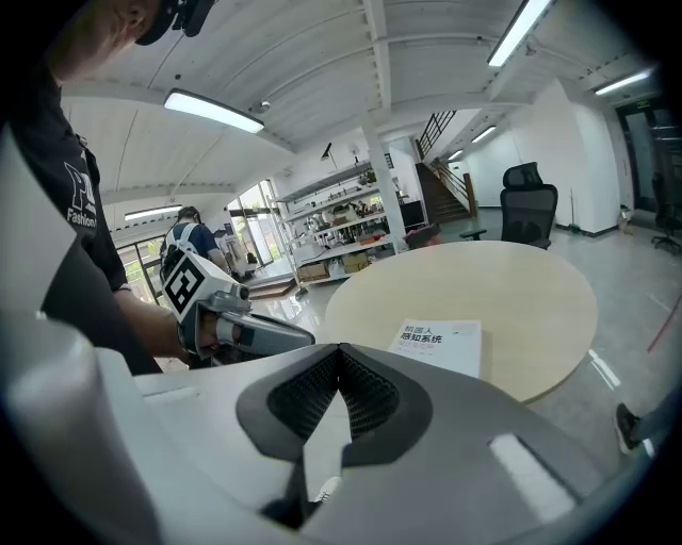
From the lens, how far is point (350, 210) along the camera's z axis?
2643mm

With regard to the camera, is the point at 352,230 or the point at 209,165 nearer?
the point at 209,165

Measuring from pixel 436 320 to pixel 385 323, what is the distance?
5.32 inches

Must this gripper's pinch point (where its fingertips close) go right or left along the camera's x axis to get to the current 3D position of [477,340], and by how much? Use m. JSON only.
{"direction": "right", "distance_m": 0.283}

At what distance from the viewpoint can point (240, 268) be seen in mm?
5086

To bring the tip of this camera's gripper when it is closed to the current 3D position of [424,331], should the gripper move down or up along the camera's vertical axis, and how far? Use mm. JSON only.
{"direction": "down", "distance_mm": 96}

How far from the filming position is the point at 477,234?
3.417 feet

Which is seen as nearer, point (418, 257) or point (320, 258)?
point (418, 257)

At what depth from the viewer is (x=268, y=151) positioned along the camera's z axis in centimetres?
258.1

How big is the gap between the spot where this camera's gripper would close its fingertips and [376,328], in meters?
0.344

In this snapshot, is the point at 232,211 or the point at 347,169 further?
the point at 232,211

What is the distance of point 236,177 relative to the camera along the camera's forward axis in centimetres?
303.0

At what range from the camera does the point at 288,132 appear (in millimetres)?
2239

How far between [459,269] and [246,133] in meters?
2.832

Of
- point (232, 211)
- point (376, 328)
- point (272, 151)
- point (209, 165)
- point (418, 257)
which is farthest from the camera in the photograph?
point (232, 211)

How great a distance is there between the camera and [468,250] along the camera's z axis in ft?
2.322

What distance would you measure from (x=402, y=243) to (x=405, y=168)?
335.9 centimetres

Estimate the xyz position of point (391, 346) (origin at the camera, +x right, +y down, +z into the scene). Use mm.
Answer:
(111, 176, 332)

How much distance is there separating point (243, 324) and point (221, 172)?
13.027 feet

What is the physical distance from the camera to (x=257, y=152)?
2476 millimetres

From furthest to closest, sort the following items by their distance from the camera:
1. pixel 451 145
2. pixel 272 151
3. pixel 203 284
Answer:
pixel 451 145, pixel 272 151, pixel 203 284

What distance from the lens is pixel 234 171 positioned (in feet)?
9.169

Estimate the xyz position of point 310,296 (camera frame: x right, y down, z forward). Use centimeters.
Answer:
(-55.8, 51.6, 283.3)

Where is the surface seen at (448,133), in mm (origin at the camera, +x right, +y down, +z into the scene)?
(3182, -4027, 3472)

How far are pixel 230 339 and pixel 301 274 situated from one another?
299.9cm

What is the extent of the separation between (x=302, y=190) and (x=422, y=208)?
3165 millimetres

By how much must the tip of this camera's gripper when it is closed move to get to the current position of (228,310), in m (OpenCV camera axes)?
(-0.122, -0.004, 0.053)
